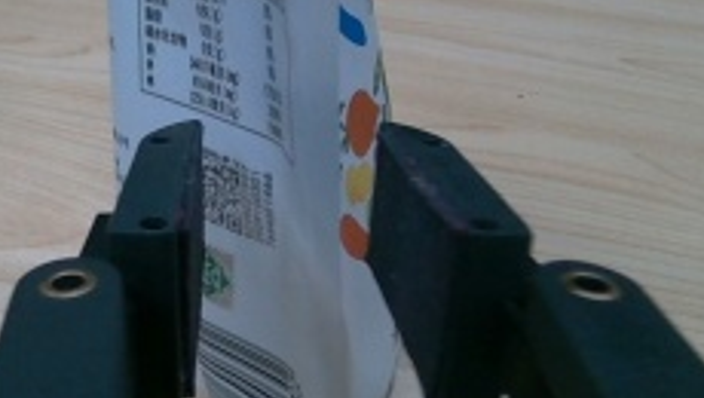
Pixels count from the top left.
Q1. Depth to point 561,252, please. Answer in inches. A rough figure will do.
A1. approximately 8 inches

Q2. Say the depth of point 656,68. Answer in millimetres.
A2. approximately 283 millimetres

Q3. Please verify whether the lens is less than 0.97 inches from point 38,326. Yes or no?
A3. no

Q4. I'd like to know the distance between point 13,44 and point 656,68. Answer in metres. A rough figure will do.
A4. approximately 0.28 metres

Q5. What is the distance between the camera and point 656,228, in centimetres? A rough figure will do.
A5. approximately 22 centimetres

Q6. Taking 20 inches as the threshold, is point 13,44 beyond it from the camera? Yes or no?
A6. no

